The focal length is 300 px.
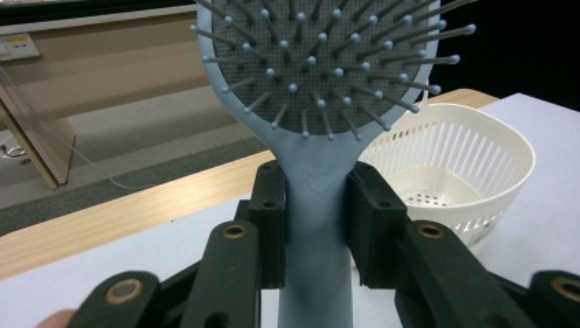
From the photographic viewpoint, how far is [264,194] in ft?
0.273

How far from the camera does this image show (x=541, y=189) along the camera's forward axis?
331 mm

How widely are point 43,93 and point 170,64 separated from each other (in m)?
0.542

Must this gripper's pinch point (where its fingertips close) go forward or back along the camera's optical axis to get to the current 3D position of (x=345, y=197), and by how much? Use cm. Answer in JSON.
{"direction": "back", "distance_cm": 1.9}

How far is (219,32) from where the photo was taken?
0.266 ft

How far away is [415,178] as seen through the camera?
324 mm

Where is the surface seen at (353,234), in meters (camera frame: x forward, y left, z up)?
(0.089, -0.020, -0.021)

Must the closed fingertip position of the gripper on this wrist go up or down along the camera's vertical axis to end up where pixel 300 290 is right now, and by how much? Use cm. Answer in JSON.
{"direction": "down", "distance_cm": 3.4}

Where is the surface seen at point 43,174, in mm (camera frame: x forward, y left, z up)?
(1423, 1192, -52)

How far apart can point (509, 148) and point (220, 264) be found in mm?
267

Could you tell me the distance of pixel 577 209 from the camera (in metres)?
0.304

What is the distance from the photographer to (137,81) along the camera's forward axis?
4.626ft

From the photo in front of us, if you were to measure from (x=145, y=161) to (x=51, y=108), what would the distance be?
0.474m

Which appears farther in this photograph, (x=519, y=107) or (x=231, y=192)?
(x=519, y=107)

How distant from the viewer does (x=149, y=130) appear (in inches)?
74.17

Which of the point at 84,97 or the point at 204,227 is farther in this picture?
the point at 84,97

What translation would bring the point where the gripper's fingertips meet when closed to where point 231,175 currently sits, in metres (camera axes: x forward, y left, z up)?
(0.298, 0.089, -0.010)

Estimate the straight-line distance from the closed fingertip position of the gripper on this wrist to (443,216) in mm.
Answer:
109

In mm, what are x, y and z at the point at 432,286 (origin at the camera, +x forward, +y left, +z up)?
(55, -27, -23)

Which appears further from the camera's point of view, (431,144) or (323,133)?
(431,144)

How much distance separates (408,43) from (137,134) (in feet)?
6.654

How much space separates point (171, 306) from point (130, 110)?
239.0 cm

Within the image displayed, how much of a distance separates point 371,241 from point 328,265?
23 millimetres

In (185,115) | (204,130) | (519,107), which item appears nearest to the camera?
(519,107)

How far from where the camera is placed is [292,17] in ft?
0.248

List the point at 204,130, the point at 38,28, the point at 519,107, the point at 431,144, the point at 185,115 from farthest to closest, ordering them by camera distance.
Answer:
the point at 185,115 → the point at 204,130 → the point at 38,28 → the point at 519,107 → the point at 431,144

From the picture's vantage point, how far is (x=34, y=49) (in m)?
1.191
